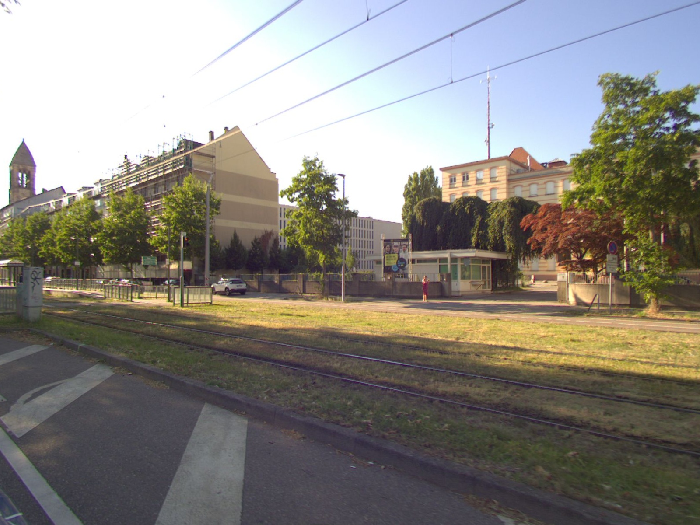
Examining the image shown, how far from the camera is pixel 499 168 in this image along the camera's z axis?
78.5 metres

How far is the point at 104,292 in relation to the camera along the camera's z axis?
32.7 m

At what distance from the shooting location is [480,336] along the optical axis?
460 inches

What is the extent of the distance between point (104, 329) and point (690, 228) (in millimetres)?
51901

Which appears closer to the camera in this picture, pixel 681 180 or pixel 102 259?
pixel 681 180

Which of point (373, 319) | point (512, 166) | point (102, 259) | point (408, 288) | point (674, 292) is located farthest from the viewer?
point (512, 166)

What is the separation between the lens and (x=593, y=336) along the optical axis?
11724 mm

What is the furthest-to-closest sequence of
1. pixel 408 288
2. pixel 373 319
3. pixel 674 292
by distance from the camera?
pixel 408 288, pixel 674 292, pixel 373 319

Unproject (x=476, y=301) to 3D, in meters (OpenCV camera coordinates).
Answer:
(8.54, 2.58, 30.23)

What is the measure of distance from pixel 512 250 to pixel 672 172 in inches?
674

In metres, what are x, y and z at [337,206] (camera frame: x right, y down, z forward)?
(-0.86, -3.78, 30.47)

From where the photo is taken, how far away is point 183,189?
148 ft

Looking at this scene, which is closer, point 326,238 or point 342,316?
point 342,316

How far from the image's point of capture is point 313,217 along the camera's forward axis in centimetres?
2951

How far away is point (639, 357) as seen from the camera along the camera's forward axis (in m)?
8.74

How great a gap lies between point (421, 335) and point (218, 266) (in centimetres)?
4446

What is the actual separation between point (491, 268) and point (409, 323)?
81.8 ft

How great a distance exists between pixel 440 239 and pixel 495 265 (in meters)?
6.02

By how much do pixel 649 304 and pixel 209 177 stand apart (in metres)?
47.7

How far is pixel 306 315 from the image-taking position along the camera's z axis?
54.3 ft

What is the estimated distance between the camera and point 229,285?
3816 centimetres

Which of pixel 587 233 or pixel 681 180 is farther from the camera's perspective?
pixel 587 233

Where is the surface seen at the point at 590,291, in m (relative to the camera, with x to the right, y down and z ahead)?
(12.93, 1.53, 24.36)
